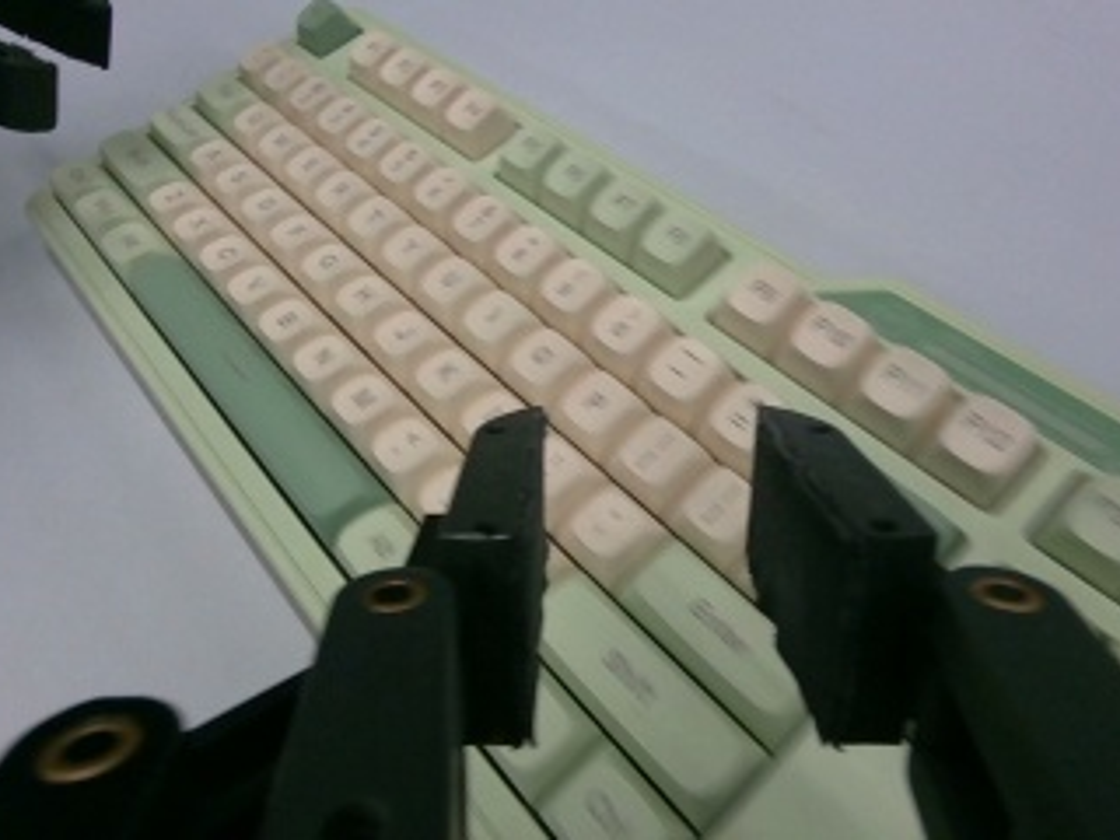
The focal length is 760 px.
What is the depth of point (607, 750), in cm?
13.6
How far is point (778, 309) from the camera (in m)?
0.174
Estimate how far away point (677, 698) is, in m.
0.137
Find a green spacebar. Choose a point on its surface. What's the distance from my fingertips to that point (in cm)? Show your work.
Where the fingertips would meet: at (643, 463), depth ~ 11.2 cm
Green spacebar: at (323, 481), depth ~ 17.4 cm
Ahead = object depth - fingertip depth = 17.4 - 11.2 = 6.2 cm
Right of the fingertips ~ -6.8 cm
Down from the fingertips ~ 0.8 cm
Straight-line distance = sqrt(ahead**2 + right**2 + down**2) = sqrt(6.2**2 + (-6.8)**2 + 0.8**2) = 9.2 cm
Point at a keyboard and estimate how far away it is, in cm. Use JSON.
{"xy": [369, 260], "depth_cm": 21.8}
